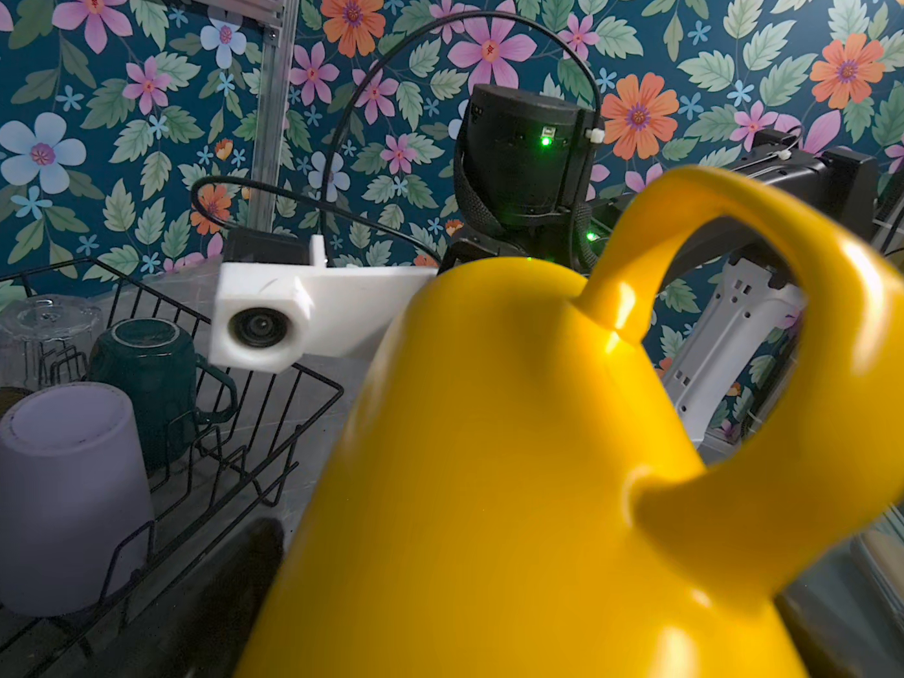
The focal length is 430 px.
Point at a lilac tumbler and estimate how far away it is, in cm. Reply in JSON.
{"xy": [72, 479], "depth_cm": 26.0}
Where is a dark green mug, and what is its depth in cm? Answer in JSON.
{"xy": [145, 358], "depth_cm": 35.7}
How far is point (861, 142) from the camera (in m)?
0.628
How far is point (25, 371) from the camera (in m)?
0.377
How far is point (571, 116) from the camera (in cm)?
23.6
